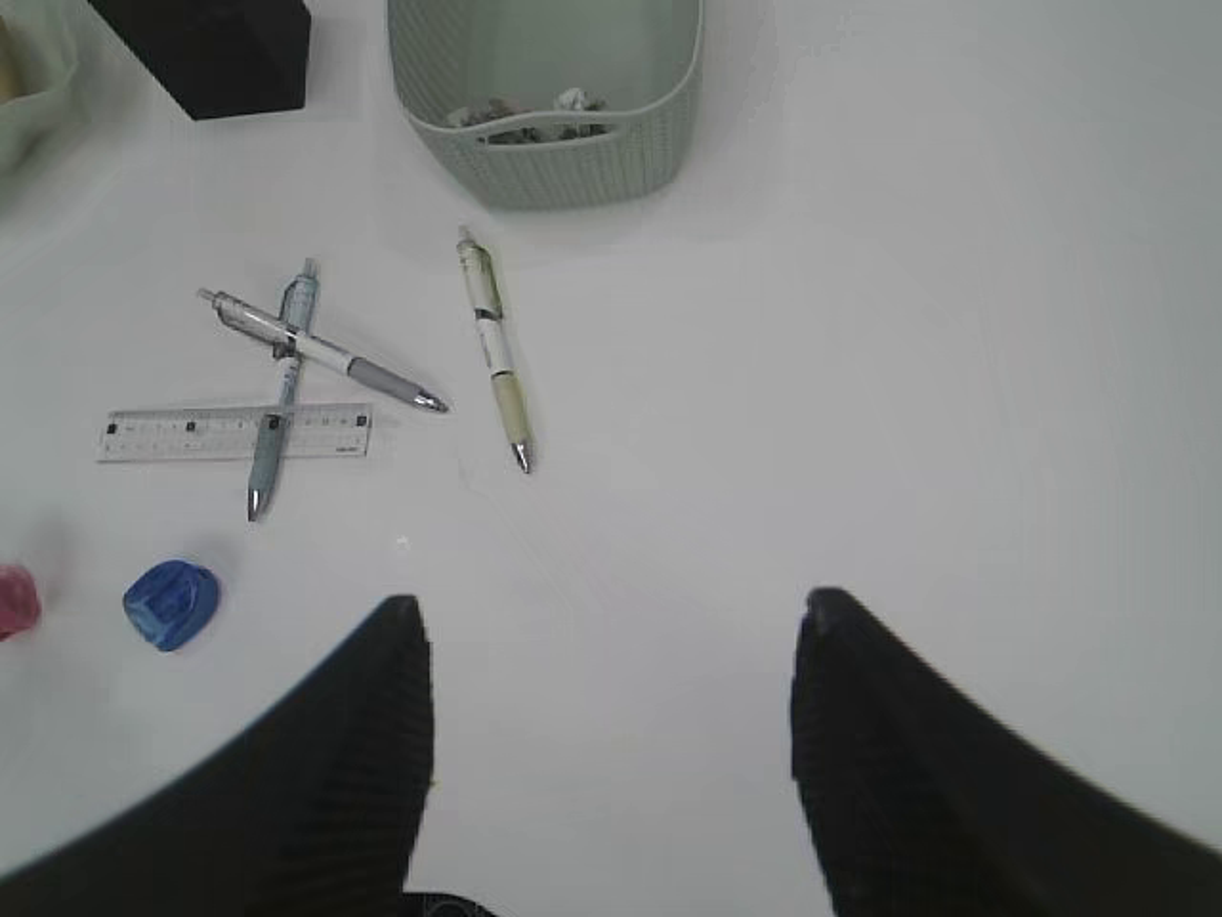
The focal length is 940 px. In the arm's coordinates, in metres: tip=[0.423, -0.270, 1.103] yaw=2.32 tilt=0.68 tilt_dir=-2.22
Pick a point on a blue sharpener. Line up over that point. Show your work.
Blue sharpener: pixel (172, 600)
Where the gripper would land: (692, 641)
Gap right in the picture ≈ -0.254 m
Gap up in the picture ≈ 0.025 m
Picture right, in the arm's axes = (cos(yaw), sin(yaw)) = (cos(2.32), sin(2.32)) = (-0.681, 0.732)
Picture up, in the arm's axes = (-sin(yaw), cos(yaw)) = (-0.732, -0.681)
Move = gap right × picture right + gap up × picture up = -0.254 × (-0.681, 0.732) + 0.025 × (-0.732, -0.681) = (0.155, -0.203) m
Goal = tip + move = (0.423, -0.270) + (0.155, -0.203) = (0.578, -0.473) m
Distance to move = √(0.155² + (-0.203)²) = 0.255 m
Lined up to begin with (within 0.02 m)? 0.255 ≥ 0.02, so no
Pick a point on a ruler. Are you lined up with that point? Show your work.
Ruler: pixel (325, 430)
Where the gripper would land: (692, 641)
Gap right in the picture ≈ -0.191 m
Gap up in the picture ≈ 0.112 m
Picture right, in the arm's axes = (cos(yaw), sin(yaw)) = (cos(2.32), sin(2.32)) = (-0.681, 0.732)
Picture up, in the arm's axes = (-sin(yaw), cos(yaw)) = (-0.732, -0.681)
Move = gap right × picture right + gap up × picture up = -0.191 × (-0.681, 0.732) + 0.112 × (-0.732, -0.681) = (0.048, -0.216) m
Goal = tip + move = (0.423, -0.270) + (0.048, -0.216) = (0.471, -0.486) m
Distance to move = √(0.048² + (-0.216)²) = 0.221 m
Lined up (within 0.02 m)? 0.221 ≥ 0.02, so no
